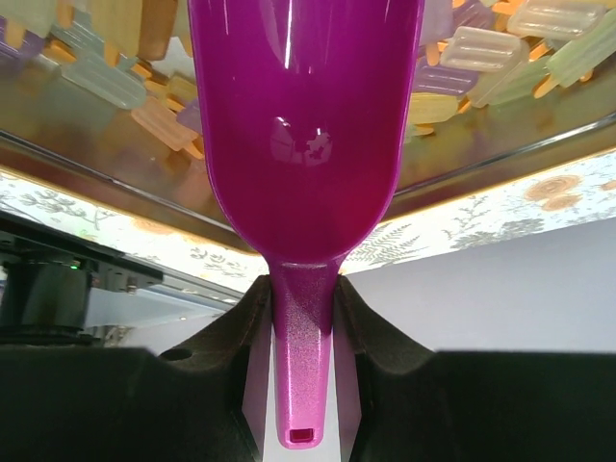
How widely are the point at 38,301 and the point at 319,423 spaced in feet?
0.835

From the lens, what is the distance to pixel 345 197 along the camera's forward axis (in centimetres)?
11.3

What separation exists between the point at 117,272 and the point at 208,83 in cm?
31.3

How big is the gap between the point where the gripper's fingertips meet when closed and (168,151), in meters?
0.088

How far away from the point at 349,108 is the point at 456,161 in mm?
133

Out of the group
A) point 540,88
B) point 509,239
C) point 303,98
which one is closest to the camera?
point 303,98

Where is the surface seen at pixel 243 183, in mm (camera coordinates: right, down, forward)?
(-19, -15, 109)

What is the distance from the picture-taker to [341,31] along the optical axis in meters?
0.095

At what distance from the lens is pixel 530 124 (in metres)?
0.193

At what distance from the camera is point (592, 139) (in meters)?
0.178

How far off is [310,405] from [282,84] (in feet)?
0.387

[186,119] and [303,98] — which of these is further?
[186,119]

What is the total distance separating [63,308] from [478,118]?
1.055 feet

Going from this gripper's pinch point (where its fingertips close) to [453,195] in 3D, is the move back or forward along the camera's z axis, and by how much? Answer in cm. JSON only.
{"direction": "forward", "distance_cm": 7.2}

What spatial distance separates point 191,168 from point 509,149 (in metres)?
0.165

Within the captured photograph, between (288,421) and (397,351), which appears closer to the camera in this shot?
(397,351)

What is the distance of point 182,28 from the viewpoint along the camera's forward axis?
128 mm

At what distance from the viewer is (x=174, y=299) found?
491 millimetres

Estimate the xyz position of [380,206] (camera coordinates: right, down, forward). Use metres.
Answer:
(0.022, -0.009, 0.114)

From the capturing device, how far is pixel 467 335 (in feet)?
1.394

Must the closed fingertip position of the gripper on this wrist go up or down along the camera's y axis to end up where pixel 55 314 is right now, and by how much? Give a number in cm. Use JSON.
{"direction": "down", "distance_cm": 4.2}

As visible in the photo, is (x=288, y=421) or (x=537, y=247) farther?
(x=537, y=247)

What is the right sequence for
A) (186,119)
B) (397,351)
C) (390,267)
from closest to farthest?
(397,351) < (186,119) < (390,267)

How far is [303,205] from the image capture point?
0.113 meters

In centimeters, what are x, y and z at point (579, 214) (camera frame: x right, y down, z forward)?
(25.4, -2.0, 34.9)

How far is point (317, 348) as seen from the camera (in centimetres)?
13.3

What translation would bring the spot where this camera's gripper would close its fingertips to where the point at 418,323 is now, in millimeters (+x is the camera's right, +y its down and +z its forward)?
(133, 87, 301)
